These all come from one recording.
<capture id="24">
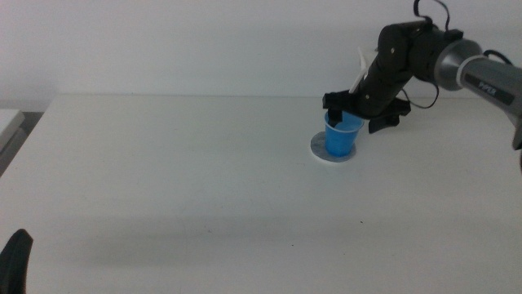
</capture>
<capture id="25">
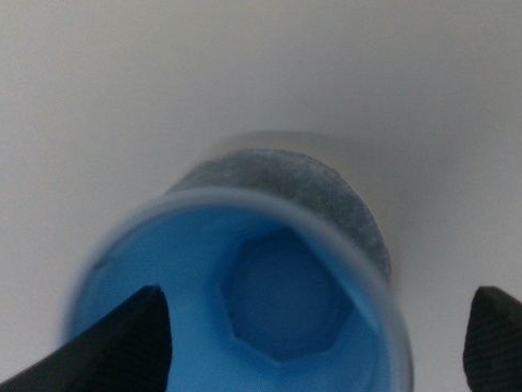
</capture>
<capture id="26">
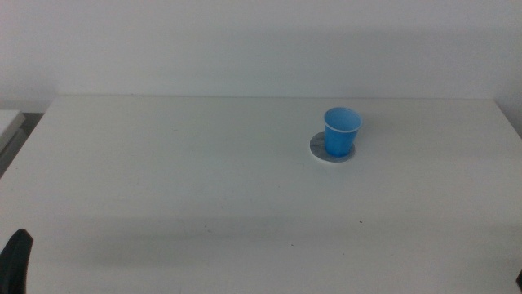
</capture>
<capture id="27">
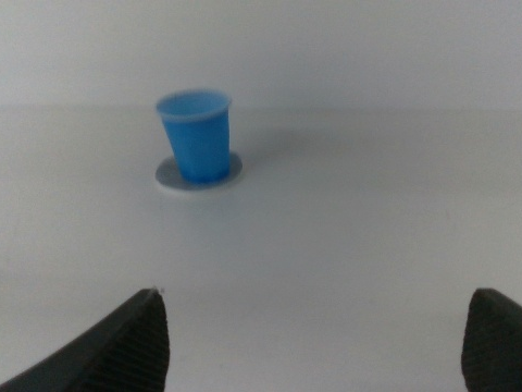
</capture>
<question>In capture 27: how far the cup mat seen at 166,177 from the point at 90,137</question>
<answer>About 0.165 metres.</answer>
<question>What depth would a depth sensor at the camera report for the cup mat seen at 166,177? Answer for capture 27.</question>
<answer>Approximately 0.507 metres.</answer>
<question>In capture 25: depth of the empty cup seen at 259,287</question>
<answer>About 0.172 metres from the camera.</answer>
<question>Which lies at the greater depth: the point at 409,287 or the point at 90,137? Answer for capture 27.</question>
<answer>The point at 90,137 is farther.</answer>
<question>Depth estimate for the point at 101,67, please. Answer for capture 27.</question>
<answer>About 0.651 metres.</answer>
